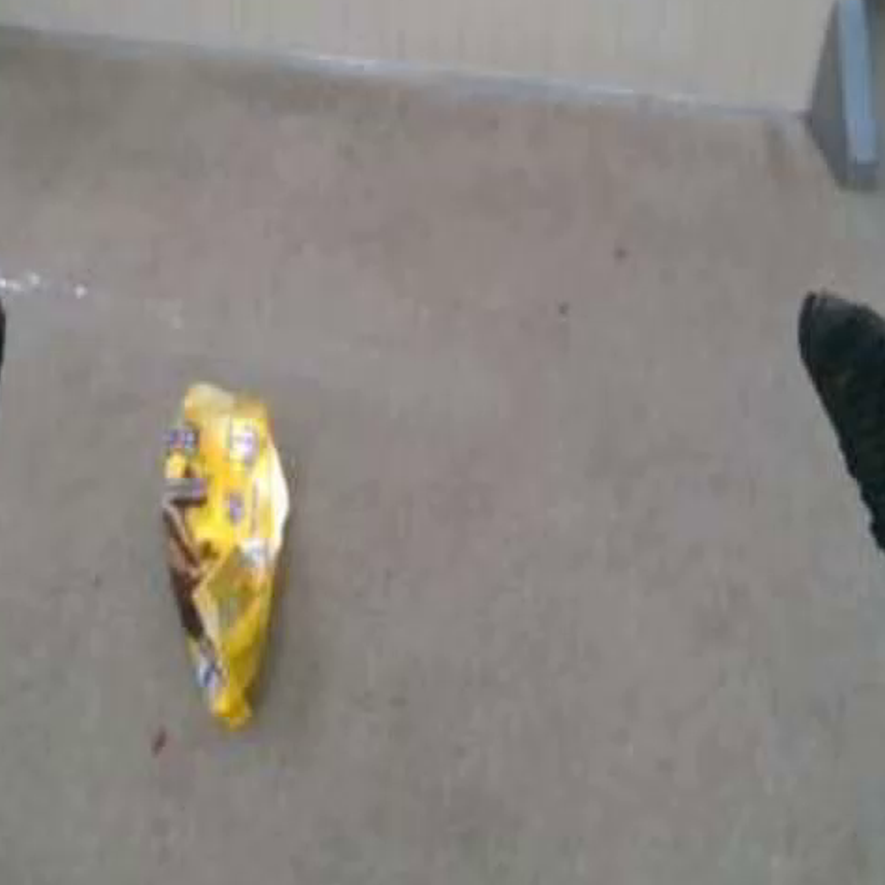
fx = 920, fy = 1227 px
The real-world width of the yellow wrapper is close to 6.8cm.
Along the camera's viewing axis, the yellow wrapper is 58.8cm out.
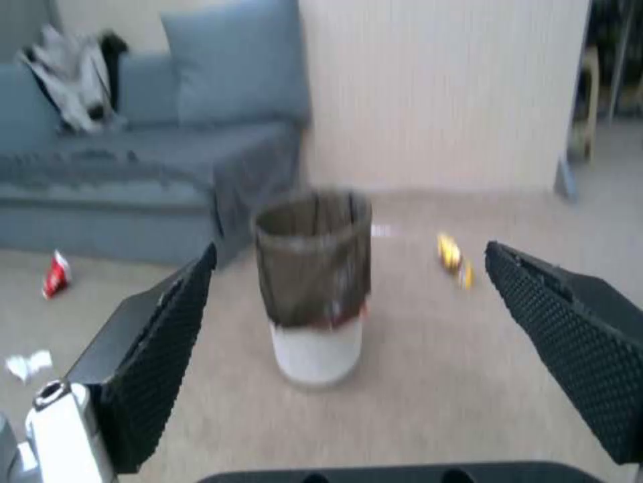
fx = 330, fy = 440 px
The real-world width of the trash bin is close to 21.1cm.
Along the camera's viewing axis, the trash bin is 58.9cm out.
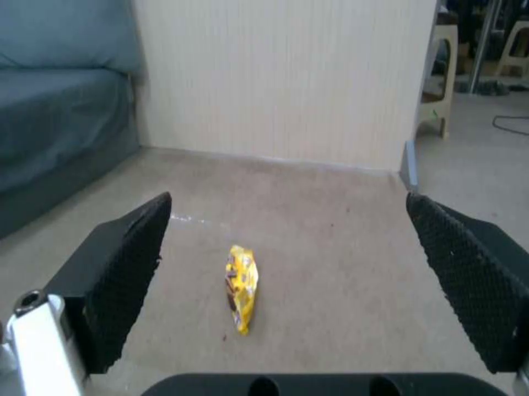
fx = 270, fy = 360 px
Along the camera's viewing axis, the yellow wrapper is 66.4cm out.
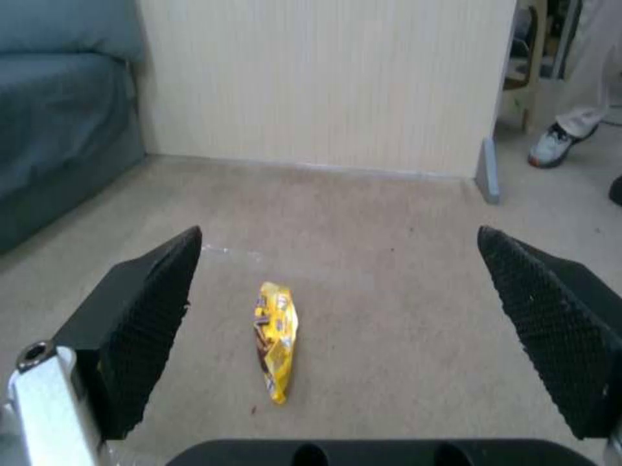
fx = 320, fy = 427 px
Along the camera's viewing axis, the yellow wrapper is 56.0cm out.
